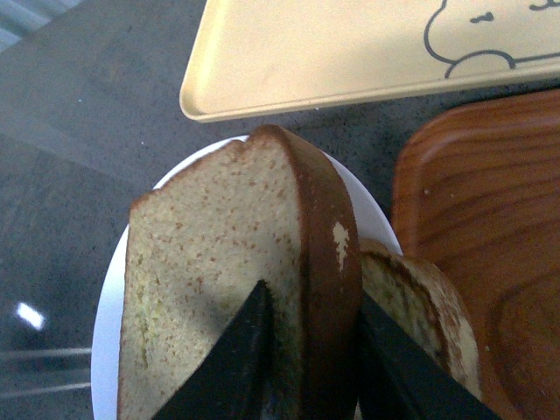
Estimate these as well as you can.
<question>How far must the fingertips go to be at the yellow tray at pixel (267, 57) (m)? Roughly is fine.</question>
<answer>Around 0.21 m to the yellow tray at pixel (267, 57).</answer>
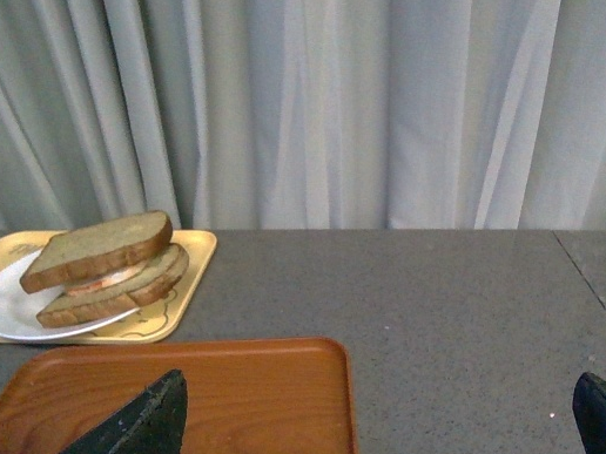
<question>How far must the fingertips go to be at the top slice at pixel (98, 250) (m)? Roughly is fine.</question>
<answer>Around 0.45 m to the top slice at pixel (98, 250).</answer>
